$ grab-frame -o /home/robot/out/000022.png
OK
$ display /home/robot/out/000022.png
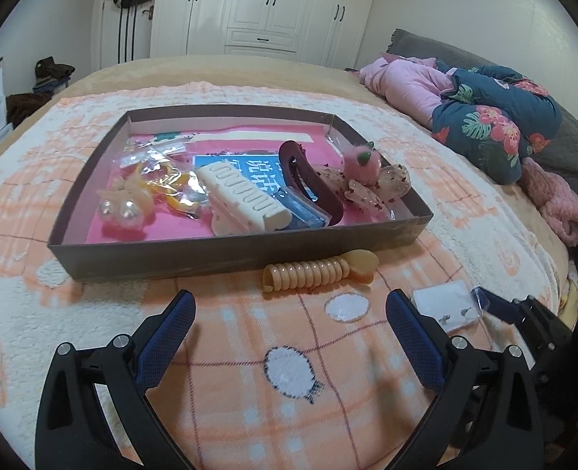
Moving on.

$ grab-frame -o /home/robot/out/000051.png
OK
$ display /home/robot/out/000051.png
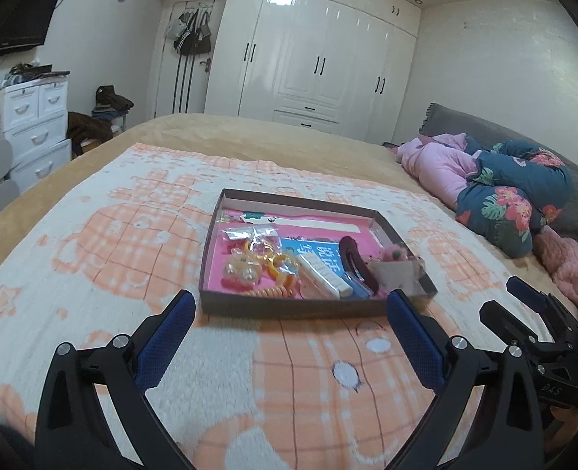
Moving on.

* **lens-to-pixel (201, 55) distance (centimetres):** 221.3
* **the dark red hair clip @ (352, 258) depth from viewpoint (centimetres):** 33.6
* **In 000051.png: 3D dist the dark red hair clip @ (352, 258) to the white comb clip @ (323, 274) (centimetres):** 9.3
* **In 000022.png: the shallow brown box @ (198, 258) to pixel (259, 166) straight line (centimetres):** 13.8
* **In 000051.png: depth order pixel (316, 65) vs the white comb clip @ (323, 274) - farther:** pixel (316, 65)
